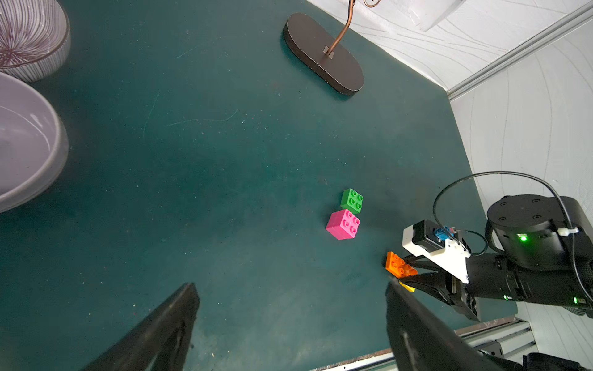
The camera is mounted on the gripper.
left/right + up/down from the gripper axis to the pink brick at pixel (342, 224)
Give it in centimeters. right: 7.5 cm, down: 11.3 cm
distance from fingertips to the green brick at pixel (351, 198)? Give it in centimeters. around 28.5 cm
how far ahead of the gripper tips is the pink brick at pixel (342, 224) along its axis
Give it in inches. around 7.5 in
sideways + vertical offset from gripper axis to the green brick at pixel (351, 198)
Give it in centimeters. right: 9.9 cm, down: 10.4 cm
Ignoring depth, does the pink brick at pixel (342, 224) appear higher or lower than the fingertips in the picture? higher
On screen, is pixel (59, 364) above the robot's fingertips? no
